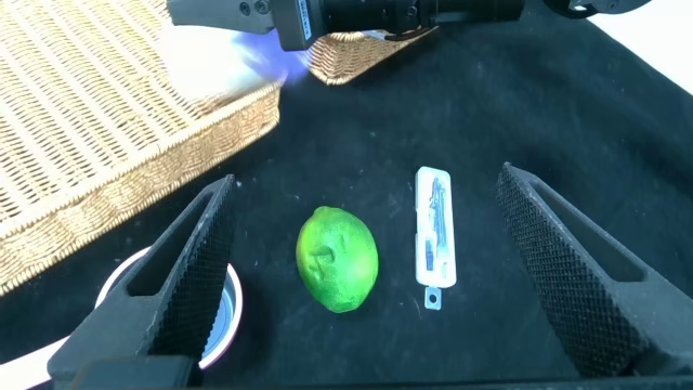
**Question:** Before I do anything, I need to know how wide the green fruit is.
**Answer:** 0.071 metres

